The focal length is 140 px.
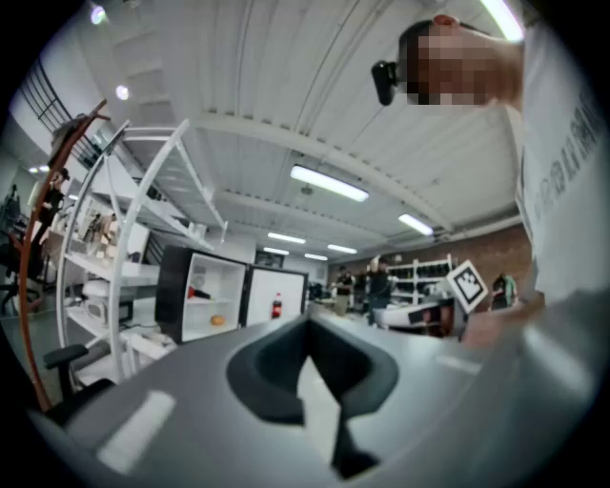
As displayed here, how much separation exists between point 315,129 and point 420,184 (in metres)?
1.979

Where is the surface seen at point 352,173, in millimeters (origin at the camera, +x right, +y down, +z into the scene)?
(745, -1160, 2139)

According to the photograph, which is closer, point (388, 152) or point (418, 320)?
point (418, 320)

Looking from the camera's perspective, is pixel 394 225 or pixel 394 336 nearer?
pixel 394 336

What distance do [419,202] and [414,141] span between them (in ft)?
4.725

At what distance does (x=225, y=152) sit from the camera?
187.9 cm

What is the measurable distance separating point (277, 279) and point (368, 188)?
2.371 metres

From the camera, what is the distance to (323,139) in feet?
5.250

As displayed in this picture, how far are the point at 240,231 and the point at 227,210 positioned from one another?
147.1 cm

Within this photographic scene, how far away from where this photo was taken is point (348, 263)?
18.889 ft

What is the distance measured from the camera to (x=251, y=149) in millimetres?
1829

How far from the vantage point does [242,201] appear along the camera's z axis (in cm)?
310.5

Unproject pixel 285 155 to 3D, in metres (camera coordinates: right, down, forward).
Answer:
(-0.313, -1.340, 1.939)

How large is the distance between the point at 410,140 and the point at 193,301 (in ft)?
8.363

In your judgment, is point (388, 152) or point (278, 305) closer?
point (278, 305)

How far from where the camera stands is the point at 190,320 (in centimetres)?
67.6

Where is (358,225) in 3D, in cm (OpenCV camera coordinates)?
(153.9, -57.8, 404.8)

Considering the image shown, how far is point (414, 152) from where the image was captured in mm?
1469

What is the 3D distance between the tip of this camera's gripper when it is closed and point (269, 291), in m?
0.861

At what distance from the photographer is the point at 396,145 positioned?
1451 millimetres

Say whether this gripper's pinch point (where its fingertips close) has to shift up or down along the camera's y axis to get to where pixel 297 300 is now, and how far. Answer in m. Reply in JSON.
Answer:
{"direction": "down", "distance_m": 0.328}

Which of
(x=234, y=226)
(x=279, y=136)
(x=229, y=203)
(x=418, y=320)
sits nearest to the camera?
(x=418, y=320)

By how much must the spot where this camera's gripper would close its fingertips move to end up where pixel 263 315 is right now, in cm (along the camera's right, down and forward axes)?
(-28.4, 39.9, 74.3)

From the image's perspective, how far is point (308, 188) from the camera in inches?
81.82

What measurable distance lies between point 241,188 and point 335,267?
4109mm

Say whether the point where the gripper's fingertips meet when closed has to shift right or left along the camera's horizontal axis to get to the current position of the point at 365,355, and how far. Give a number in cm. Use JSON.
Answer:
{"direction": "right", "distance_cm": 1.8}

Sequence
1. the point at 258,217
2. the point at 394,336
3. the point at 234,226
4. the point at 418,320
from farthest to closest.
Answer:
the point at 234,226, the point at 258,217, the point at 418,320, the point at 394,336
